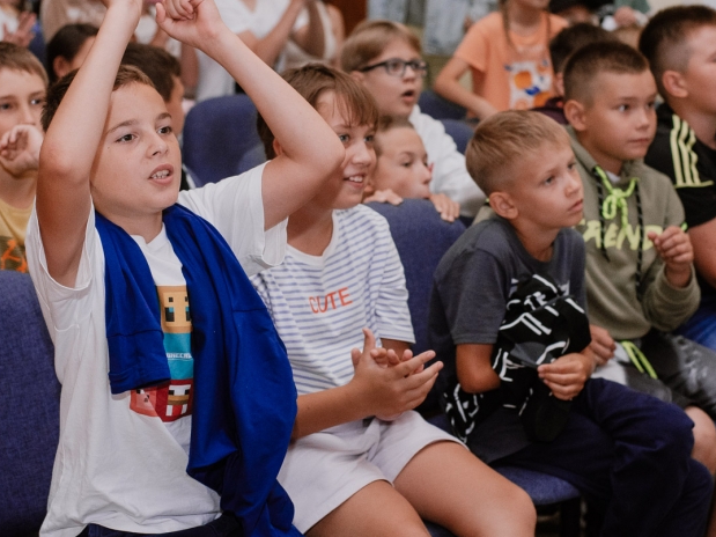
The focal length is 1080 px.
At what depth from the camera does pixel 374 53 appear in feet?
9.33

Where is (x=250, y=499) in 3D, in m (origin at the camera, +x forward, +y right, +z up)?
(1.45, -0.14, -0.31)

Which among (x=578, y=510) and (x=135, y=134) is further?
(x=578, y=510)

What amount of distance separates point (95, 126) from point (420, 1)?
389 cm

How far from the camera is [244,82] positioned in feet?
4.94

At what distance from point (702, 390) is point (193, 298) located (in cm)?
122

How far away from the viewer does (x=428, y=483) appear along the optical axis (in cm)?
177

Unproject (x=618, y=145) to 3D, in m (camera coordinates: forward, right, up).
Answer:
(2.23, 0.55, 0.26)

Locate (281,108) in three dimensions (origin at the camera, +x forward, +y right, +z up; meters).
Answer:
(1.50, -0.11, 0.22)

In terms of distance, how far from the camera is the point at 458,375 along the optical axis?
6.40 ft

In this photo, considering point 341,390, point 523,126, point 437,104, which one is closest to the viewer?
point 341,390

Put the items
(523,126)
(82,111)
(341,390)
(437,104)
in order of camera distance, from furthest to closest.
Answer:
(437,104) > (523,126) > (341,390) > (82,111)

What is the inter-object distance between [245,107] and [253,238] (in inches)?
68.6

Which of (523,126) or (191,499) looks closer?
(191,499)

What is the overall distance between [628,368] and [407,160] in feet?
2.42

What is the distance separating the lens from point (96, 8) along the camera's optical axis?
3.69m

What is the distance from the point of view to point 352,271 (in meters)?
1.89

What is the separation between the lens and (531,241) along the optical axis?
2027 mm

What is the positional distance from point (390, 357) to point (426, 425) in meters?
0.28

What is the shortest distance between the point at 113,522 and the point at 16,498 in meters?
0.29

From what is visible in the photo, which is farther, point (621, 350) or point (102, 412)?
point (621, 350)

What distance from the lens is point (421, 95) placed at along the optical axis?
152 inches

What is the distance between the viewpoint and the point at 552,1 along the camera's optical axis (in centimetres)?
457
